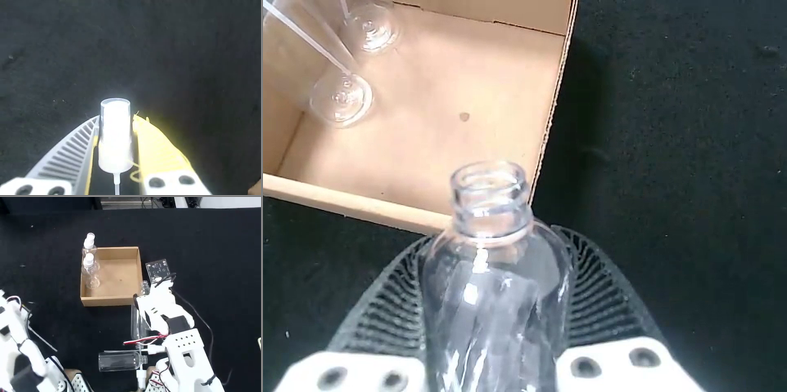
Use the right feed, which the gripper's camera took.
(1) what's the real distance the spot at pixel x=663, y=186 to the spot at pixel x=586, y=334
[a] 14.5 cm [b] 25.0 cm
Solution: a
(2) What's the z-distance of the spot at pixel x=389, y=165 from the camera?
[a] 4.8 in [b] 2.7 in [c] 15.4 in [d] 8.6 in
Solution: d
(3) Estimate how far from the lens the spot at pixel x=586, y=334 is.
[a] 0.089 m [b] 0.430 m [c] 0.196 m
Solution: a
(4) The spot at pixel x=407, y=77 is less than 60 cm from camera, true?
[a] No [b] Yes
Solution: b
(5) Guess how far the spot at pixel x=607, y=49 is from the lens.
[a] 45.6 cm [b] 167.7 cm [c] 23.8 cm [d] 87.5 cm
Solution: c
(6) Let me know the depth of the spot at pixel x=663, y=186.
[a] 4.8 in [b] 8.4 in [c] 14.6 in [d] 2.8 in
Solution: b
